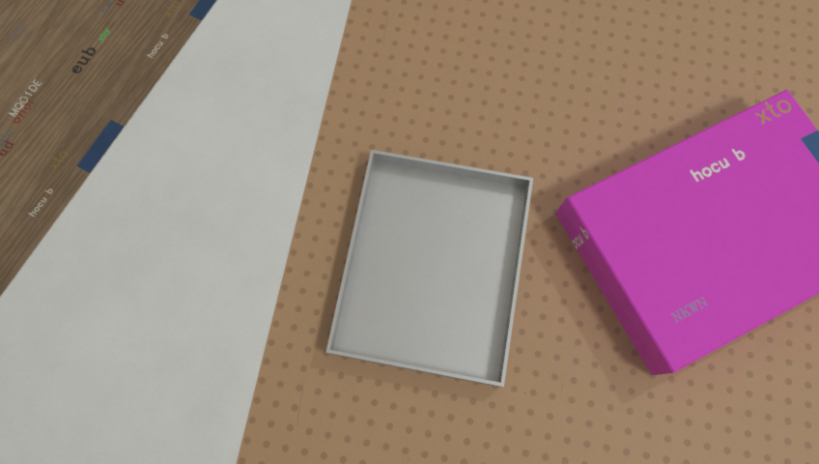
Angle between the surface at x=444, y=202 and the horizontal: 0 degrees
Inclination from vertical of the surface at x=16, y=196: 90 degrees
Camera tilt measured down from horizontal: 74 degrees
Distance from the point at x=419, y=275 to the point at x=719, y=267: 145 millimeters
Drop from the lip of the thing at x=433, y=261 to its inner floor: 11 millimeters
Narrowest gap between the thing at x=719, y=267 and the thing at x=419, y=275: 16 millimeters
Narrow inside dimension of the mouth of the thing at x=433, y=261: 84 millimeters
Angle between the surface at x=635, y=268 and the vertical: 90 degrees
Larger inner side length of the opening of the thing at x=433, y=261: 104 millimeters
